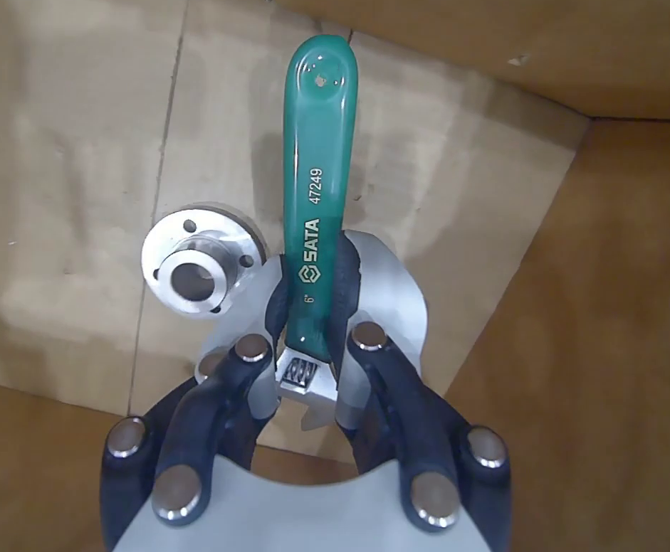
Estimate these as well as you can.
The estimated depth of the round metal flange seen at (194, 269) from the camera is 15 cm.
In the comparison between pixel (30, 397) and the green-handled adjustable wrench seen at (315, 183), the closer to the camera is the green-handled adjustable wrench seen at (315, 183).
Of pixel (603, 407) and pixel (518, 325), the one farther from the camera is pixel (518, 325).
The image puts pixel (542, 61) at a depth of 10 cm.
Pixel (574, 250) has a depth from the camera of 14 cm.
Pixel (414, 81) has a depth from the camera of 13 cm.
